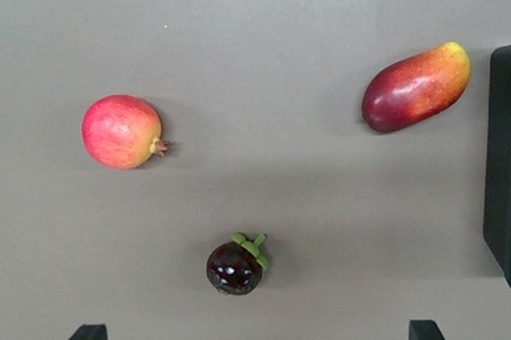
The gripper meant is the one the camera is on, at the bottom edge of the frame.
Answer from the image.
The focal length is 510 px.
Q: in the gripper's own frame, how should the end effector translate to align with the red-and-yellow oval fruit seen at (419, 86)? Right by 0.131 m and up by 0.086 m
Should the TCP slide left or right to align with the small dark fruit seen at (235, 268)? Left
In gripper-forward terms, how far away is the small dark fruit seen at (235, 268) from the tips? 0.363 m
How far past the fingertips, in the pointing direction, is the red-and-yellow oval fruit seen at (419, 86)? 0.337 m
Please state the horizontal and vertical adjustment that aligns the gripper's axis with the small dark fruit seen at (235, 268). Left by 0.052 m and down by 0.103 m
